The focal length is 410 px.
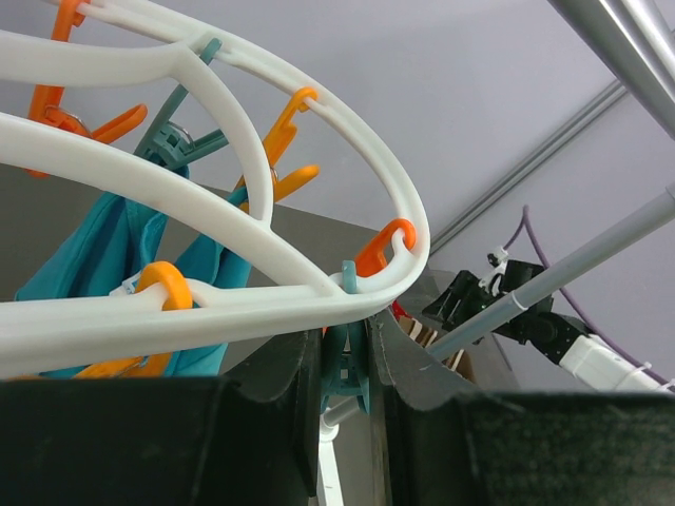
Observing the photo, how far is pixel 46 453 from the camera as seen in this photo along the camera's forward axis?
0.031 metres

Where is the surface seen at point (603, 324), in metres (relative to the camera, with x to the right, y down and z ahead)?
(0.513, 0.139, 0.802)

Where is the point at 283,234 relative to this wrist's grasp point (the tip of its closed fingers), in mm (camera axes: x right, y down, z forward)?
(-125, -59, 709)

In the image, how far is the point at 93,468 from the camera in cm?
3.0

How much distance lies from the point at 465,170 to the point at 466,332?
0.616 m

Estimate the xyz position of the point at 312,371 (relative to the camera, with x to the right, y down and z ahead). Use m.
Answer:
(-0.006, 0.024, 0.085)

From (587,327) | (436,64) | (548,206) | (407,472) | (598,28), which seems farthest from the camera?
(548,206)

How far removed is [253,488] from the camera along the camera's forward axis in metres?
0.051

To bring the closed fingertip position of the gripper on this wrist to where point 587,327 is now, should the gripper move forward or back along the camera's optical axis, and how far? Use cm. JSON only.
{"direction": "forward", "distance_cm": 40.3}

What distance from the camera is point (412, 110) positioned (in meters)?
0.777

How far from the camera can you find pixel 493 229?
1.028 metres

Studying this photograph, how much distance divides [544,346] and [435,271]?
508mm

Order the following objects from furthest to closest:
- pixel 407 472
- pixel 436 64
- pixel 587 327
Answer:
pixel 436 64 → pixel 587 327 → pixel 407 472

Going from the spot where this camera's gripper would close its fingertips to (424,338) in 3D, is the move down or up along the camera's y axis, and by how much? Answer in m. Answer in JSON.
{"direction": "down", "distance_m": 0.151}

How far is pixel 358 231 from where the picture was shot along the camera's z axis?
1.019m

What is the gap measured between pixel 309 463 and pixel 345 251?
866 mm

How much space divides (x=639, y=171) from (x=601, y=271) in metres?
0.207

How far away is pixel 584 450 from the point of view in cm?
3.0

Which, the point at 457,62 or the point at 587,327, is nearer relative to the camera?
the point at 587,327

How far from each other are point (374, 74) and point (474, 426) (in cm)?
74.2

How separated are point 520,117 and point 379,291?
87.0 centimetres

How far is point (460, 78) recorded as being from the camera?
2.444 ft

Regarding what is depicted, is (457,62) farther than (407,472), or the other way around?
(457,62)

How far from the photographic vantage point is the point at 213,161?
0.769 metres

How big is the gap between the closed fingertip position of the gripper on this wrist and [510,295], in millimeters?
294

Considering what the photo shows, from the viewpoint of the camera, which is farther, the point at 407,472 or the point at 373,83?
the point at 373,83

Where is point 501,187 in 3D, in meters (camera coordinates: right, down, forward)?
(0.386, -0.162, 1.001)
